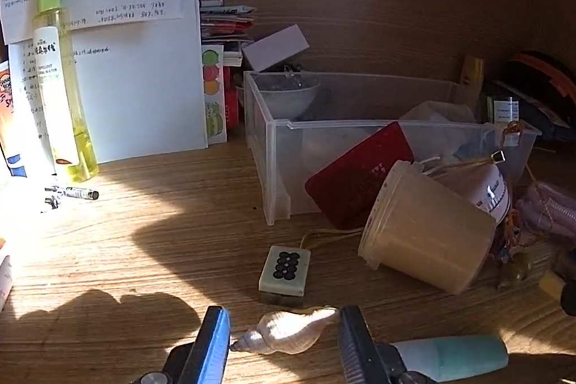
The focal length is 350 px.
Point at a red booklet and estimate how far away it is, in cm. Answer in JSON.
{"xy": [359, 173], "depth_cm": 22.7}
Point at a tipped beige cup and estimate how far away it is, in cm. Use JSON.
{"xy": [427, 230], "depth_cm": 17.1}
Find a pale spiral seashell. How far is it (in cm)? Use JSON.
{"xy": [288, 330], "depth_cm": 11.8}
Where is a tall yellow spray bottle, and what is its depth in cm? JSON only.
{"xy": [58, 76], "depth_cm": 24.0}
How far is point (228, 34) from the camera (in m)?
0.318
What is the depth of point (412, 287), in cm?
20.2
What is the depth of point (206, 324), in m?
0.105
